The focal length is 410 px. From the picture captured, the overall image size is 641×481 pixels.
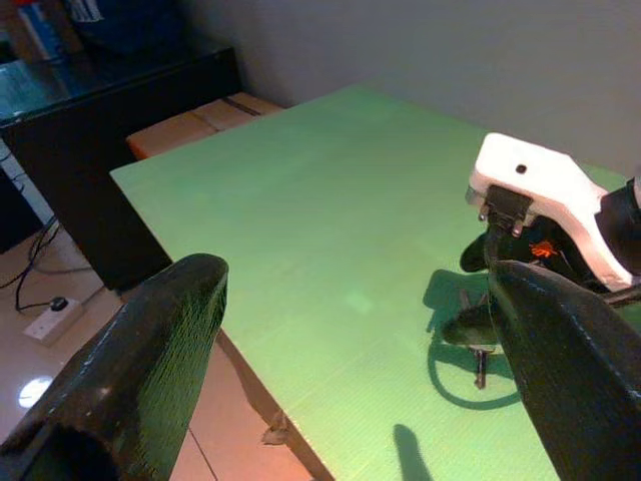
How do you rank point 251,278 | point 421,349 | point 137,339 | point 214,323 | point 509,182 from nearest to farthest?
point 137,339, point 214,323, point 509,182, point 421,349, point 251,278

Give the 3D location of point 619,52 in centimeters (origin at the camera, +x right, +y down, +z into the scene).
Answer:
(30.2, -19.7, 40.8)

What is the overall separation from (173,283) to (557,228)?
211 mm

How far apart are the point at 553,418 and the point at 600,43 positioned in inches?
19.06

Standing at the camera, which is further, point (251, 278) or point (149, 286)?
point (251, 278)

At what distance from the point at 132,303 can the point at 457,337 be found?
232 mm

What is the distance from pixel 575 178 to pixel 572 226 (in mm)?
26

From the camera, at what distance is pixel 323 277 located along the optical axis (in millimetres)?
369

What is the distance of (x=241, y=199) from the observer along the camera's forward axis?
470 mm

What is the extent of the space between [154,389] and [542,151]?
0.22 meters

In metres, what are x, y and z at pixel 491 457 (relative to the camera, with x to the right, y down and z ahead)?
(0.101, 0.130, 0.245)

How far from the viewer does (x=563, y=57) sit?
17.62 inches

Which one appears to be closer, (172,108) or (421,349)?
(421,349)

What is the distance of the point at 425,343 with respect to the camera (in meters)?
0.31

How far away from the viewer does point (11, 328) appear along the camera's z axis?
39.71 inches

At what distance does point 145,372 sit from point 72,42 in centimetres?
124.5

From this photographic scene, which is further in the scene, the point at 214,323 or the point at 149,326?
the point at 214,323

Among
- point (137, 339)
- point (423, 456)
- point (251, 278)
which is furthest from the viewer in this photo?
point (251, 278)

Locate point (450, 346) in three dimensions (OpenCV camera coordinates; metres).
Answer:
(0.095, 0.077, 0.306)

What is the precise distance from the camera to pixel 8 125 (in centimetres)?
75.6

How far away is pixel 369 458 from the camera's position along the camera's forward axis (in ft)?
0.82

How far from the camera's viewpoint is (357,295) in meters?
0.35

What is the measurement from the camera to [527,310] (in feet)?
0.27
